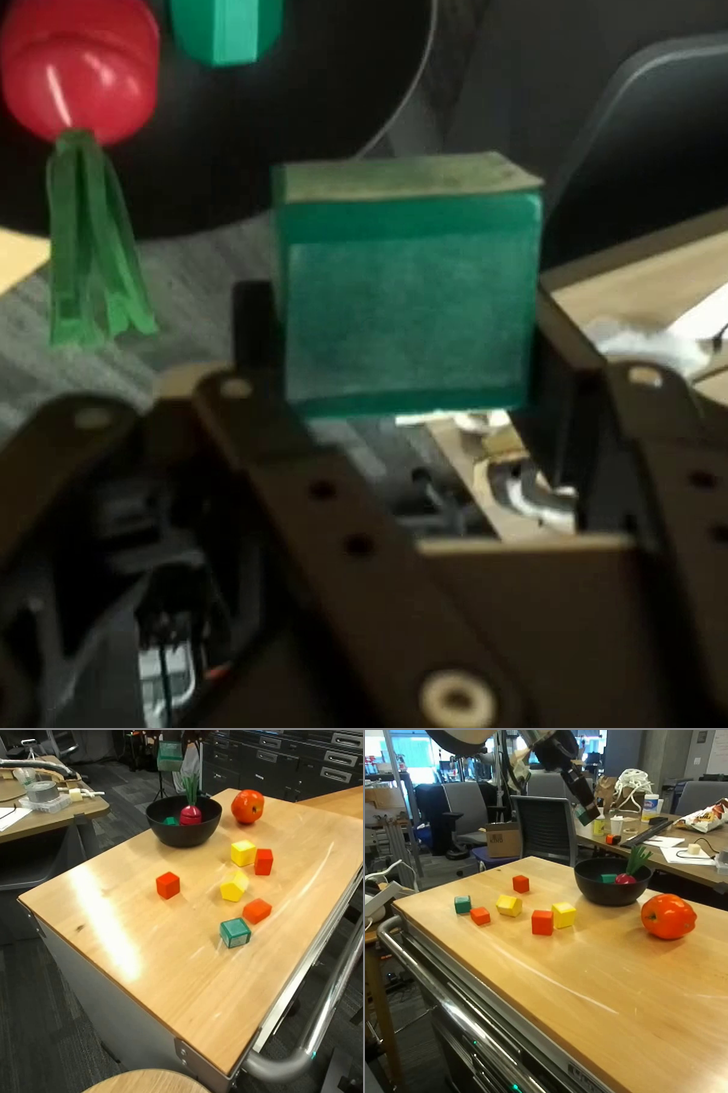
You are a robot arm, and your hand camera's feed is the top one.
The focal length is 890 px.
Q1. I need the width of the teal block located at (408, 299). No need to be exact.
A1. 2 inches

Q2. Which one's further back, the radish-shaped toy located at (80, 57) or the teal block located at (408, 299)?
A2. The radish-shaped toy lies farther out.

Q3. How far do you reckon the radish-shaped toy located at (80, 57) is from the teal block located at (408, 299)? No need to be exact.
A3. roughly 7 inches

